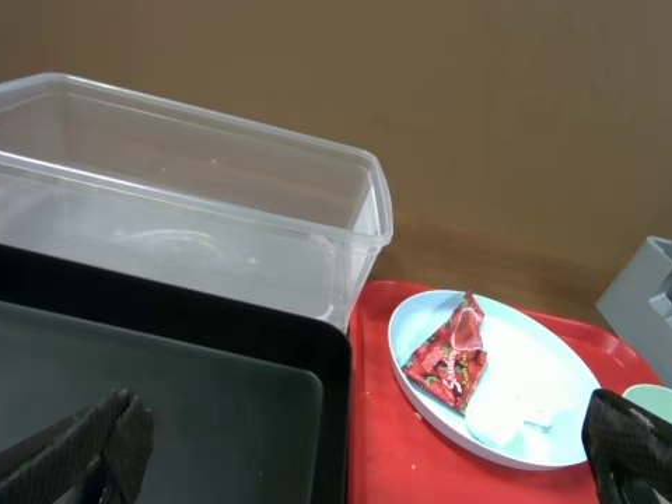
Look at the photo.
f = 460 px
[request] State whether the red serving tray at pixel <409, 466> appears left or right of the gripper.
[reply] Going by the photo, right.
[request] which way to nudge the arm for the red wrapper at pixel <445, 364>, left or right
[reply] I'm going with right.
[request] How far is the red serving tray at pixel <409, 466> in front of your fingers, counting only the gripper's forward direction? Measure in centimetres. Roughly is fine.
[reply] 12 cm along the approach axis.
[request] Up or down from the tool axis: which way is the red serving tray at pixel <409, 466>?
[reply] It's down in the gripper's frame.
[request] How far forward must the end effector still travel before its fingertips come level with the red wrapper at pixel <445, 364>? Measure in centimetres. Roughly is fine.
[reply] I'd say 21 cm.
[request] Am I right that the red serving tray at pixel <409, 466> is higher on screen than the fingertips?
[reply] No.
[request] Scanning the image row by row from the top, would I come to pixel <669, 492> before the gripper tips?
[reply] No.
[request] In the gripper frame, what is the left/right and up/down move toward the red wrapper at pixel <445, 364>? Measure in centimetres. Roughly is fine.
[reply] Move 6 cm right and 17 cm down.
